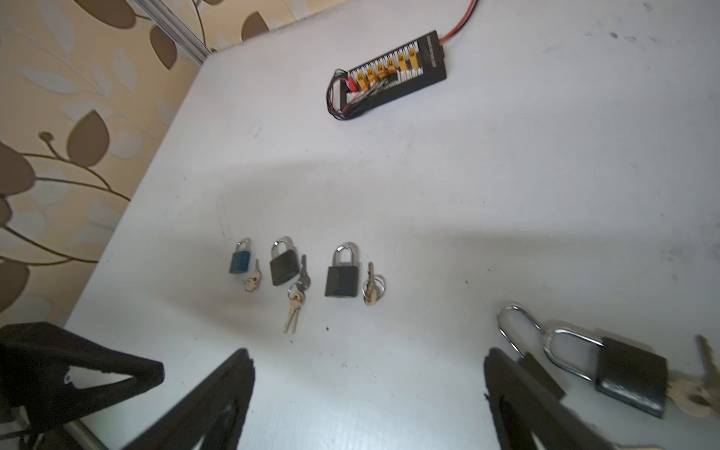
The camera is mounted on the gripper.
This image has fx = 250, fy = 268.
[request] Scanning the photo from the right edge inward, does the dark padlock located at 631,377 show up earlier than the dark-bodied padlock located at 343,272?
[reply] yes
[request] For someone standing in front of the camera and facing it, is the dark padlock located at 631,377 to their left or right?
[reply] left
[request] Is `depth(the dark padlock located at 631,377) - depth(the blue padlock located at 241,257)` negative or positive?
[reply] negative
[request] Discarding the one that sits lower in the picture, which of the dark padlock located at 631,377 or the dark-bodied padlock located at 343,272 is kept?
[reply] the dark-bodied padlock
[request] In a Cartesian frame with y pointing up over the image, would subtracting the y of the dark padlock located at 631,377 from the y of the dark-bodied padlock located at 343,272 give a negative or positive number?
[reply] positive
[request] With depth measured from the camera, does `depth(the dark-bodied padlock located at 343,272) > depth(the dark padlock located at 631,377)` hold?
[reply] yes
